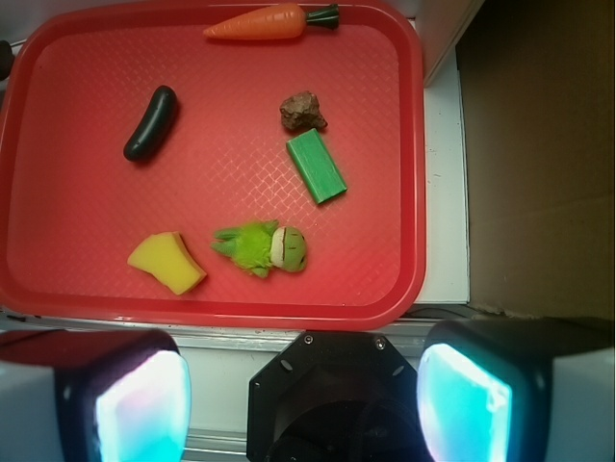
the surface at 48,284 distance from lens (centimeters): 29.0
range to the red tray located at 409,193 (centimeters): 27.6
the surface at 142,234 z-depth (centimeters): 28.9
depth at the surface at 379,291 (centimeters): 27.9
